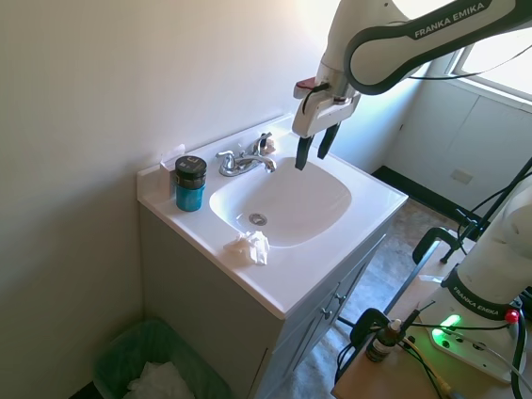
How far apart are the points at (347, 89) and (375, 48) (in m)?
0.151
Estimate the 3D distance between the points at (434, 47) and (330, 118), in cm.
25.7
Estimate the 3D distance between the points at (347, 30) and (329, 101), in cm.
12.3
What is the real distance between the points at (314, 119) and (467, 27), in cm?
27.5
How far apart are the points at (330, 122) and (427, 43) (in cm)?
26.4
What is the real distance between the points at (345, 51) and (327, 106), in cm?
10.2
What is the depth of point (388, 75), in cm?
55.8
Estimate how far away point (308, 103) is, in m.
0.689
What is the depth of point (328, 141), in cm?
84.6
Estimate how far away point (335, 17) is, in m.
0.649
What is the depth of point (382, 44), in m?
0.543
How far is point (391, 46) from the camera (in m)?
0.539
